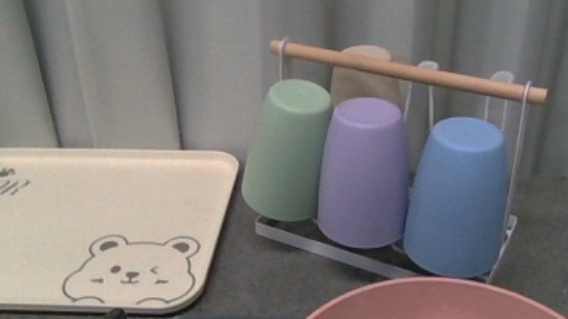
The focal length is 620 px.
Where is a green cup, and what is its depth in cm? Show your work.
Position in the image: (282, 168)
Edge pixels: (276, 218), (296, 79)
Apparent size = √((296 - 276)² + (218 - 79)²) = 140 px
Real size ≈ 12.2 cm
Distance from the camera = focal length · real size / apparent size = 620 · 12.2 / 140 = 54.0 cm
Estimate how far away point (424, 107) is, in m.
0.571
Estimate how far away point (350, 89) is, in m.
0.578
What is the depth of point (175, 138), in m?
0.732
